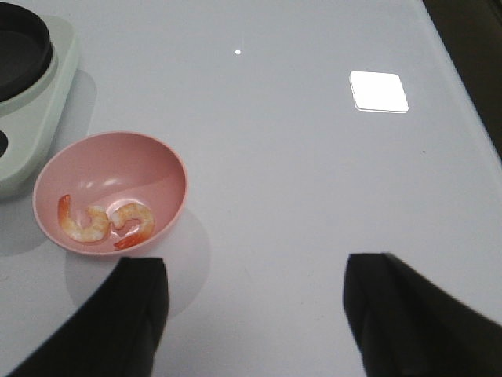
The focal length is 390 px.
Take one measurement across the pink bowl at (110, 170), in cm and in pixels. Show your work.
Actual size ≈ 13.1 cm
Edge pixels: (34, 193), (186, 193)
Size in the image = 186 - 34 = 152 px
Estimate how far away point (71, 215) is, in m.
0.369
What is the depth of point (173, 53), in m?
0.552
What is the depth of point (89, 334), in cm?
8.0
